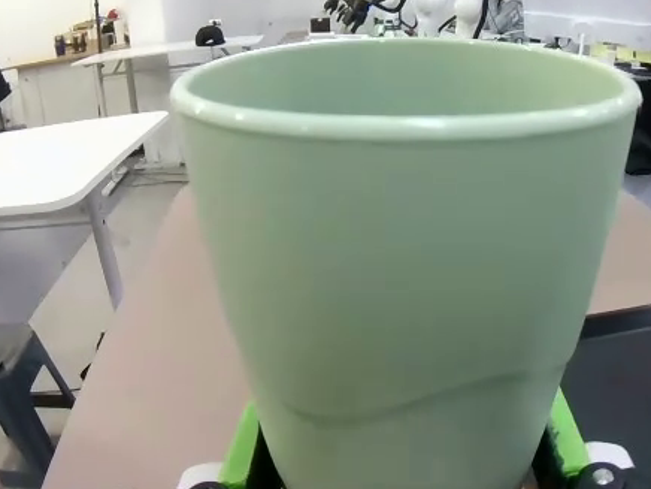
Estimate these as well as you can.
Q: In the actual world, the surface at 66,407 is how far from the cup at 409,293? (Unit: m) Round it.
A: Somewhere around 1.66 m.
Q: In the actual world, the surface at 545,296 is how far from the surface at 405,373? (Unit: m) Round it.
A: Somewhere around 0.02 m.
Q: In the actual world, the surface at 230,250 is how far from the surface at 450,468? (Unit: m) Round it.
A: Somewhere around 0.05 m.
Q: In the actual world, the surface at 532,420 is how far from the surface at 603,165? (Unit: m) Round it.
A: Somewhere around 0.05 m.
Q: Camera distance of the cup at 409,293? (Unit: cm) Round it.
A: About 7 cm from the camera.
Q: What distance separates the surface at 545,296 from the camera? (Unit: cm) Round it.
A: Close to 7 cm.
